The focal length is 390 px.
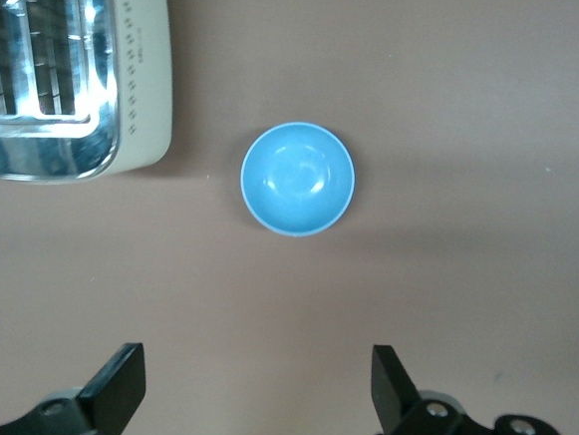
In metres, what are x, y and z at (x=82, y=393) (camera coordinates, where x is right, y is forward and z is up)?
(-0.064, 0.116, -0.054)

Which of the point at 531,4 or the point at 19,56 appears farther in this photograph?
the point at 531,4

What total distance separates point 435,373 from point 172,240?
43.2 cm

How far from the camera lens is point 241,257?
538 millimetres

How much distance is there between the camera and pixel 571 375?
57.4 cm

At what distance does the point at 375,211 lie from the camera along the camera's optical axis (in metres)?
0.523

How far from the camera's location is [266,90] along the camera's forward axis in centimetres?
49.0

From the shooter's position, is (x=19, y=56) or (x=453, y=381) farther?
(x=453, y=381)

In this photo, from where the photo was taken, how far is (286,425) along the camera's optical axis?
59.6cm

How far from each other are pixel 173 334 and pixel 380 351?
483mm

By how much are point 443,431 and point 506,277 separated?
518 mm

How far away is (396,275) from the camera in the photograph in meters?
0.542

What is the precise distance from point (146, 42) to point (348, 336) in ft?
1.489

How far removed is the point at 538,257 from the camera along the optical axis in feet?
1.756

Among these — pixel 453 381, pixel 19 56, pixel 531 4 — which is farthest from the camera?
pixel 453 381

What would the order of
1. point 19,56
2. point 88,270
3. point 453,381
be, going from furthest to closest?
point 453,381 → point 88,270 → point 19,56

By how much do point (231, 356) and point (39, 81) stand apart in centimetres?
42.6

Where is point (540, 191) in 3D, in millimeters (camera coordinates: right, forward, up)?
(333, 515, 35)

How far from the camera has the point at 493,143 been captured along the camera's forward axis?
50.2 cm

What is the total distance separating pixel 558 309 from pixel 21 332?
0.786 meters

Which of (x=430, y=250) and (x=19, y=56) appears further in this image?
(x=430, y=250)

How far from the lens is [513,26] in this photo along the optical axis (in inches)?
18.57

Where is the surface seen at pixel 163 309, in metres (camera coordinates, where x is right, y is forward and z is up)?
(-0.182, 0.555, -0.134)
